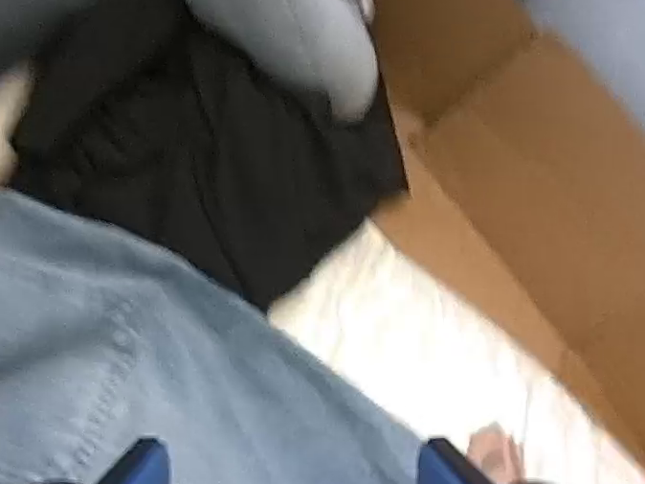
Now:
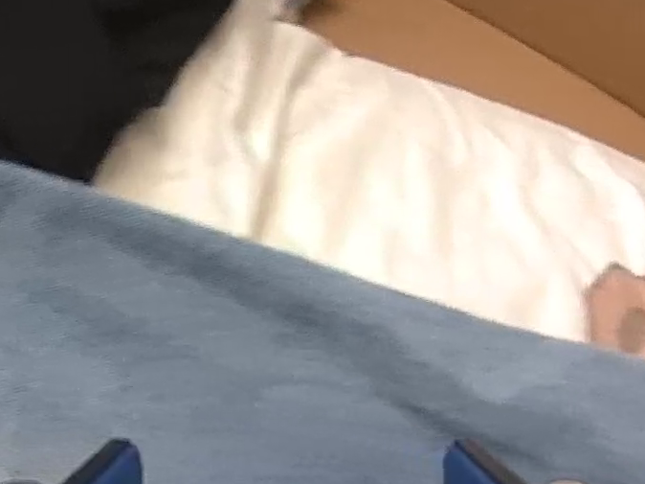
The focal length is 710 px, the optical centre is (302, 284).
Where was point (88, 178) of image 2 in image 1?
[265, 309]
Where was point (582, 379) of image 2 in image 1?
hidden
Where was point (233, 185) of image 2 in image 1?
[326, 331]
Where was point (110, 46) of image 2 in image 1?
[302, 251]
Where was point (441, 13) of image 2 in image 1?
[458, 225]
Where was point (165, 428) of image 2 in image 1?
[276, 447]
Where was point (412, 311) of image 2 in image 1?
[390, 424]
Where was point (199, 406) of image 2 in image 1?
[291, 441]
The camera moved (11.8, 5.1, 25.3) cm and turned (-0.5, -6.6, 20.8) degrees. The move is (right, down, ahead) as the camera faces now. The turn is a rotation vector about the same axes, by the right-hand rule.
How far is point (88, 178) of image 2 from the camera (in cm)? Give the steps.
In image 1: (265, 309)
Lens distortion: too large to triangulate
Depth by eye: about 25.1 cm
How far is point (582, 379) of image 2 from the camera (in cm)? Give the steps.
In image 1: hidden, so can't triangulate
Depth by eye: about 27.5 cm
